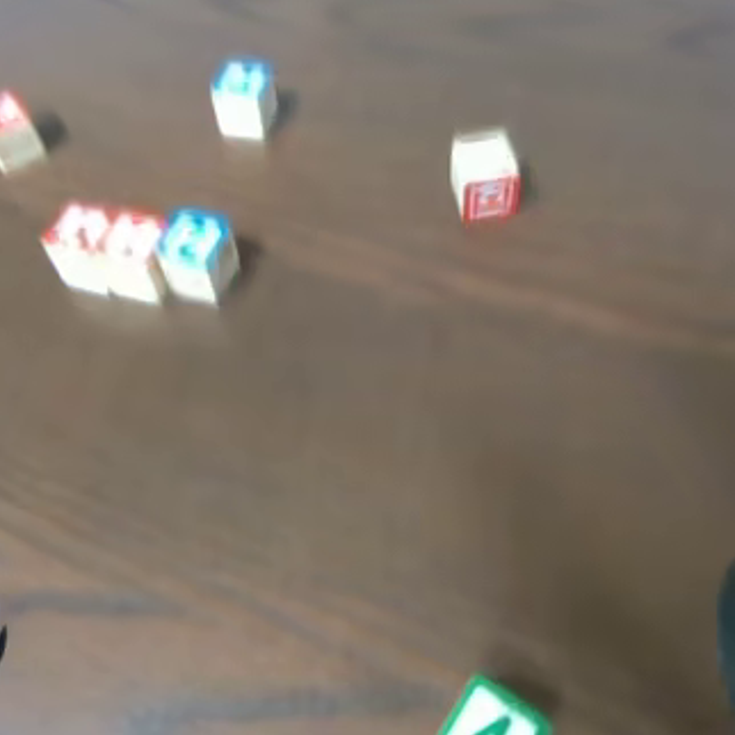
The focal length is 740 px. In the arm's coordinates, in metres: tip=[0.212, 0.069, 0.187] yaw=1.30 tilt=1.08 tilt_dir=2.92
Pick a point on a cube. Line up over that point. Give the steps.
Cube: pixel (78, 245)
Spot straight below the gripper: below the picture
Offset right in the picture: about -0.153 m
Offset up in the picture: about 0.237 m
Picture right, in the arm's axes = (cos(yaw), sin(yaw)) = (cos(1.30), sin(1.30)) = (0.267, 0.964)
Picture up, in the arm's axes = (-sin(yaw), cos(yaw)) = (-0.964, 0.267)
Move = offset right * picture right + offset up * picture up = -0.153 * (0.267, 0.964) + 0.237 * (-0.964, 0.267) = (-0.269, -0.084) m
Goal = tip + move = (0.212, 0.069) + (-0.269, -0.084) = (-0.057, -0.015) m
Distance to move = sqrt((-0.269)^2 + (-0.084)^2) = 0.282 m
Lined up before the move (within 0.02 m)? 0.282 >= 0.02, so no
